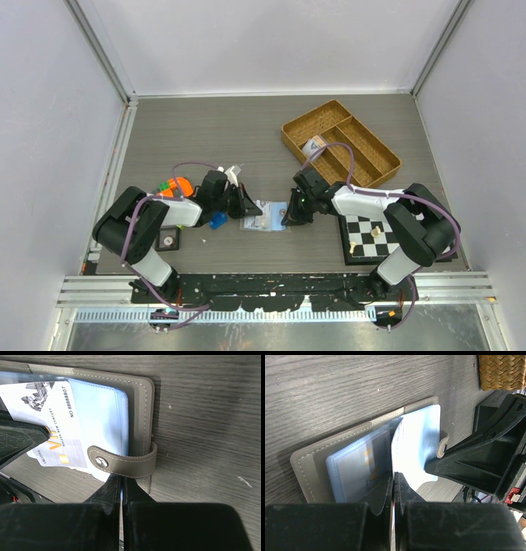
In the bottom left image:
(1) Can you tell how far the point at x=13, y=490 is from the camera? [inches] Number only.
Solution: 15.2
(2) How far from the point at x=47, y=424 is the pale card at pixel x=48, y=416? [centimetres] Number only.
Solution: 0.9
